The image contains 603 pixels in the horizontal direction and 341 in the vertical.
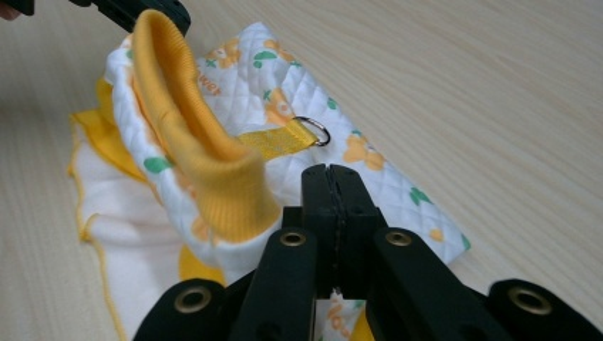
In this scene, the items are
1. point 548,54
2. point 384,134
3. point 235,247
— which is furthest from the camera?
point 548,54

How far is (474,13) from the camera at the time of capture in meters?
0.284

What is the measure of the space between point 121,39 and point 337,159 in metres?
0.238

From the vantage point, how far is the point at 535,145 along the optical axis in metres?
0.206

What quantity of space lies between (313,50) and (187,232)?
207mm

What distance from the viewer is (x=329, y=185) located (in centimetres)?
9.3

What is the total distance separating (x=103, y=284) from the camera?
0.165 m

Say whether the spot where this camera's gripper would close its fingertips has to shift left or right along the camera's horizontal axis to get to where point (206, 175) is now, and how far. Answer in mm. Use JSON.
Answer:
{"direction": "left", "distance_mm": 36}

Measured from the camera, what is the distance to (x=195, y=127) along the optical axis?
0.103m

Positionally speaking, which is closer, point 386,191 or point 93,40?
point 386,191

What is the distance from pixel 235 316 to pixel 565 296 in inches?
7.09

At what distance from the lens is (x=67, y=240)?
17.8cm

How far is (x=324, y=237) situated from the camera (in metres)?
0.079

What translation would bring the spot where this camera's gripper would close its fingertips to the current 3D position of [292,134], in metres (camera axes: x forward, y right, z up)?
(0.055, -0.013, 0.028)

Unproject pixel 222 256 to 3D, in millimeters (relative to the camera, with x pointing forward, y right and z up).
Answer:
(95, -24, -26)

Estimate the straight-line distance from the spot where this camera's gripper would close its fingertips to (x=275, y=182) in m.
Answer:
0.033

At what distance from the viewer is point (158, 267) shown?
0.169 m

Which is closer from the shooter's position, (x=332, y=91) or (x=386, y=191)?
(x=386, y=191)

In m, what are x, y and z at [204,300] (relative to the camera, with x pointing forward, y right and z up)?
(0.058, -0.018, -0.024)

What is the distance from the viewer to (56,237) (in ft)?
0.588

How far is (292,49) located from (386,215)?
6.96 inches

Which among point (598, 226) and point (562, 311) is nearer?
point (562, 311)

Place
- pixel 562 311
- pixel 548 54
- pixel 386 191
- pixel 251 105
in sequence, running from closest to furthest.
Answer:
pixel 562 311, pixel 386 191, pixel 251 105, pixel 548 54

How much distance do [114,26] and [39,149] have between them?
5.58 inches

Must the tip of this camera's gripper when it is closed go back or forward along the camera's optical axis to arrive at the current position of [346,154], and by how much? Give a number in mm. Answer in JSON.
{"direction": "forward", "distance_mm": 59}

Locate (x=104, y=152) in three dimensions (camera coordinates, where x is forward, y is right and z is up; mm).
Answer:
(205, -131, 13)

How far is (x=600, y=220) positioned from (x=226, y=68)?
24.3 centimetres
